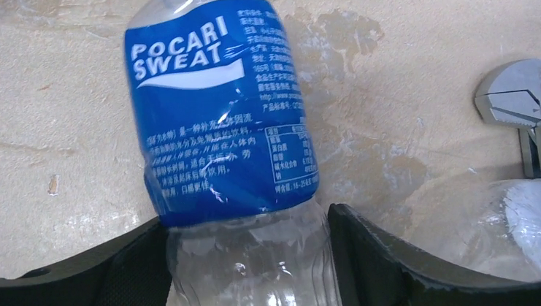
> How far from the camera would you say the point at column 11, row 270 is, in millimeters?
It's 139 millimeters away.
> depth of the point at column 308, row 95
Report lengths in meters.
Its depth is about 0.168 meters.
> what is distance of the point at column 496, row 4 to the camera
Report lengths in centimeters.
Looks like 19.2 centimeters.
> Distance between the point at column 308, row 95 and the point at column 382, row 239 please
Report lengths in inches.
approx 3.6 inches
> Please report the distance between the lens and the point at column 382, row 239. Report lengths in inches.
3.9 inches.
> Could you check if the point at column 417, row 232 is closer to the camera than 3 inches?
No
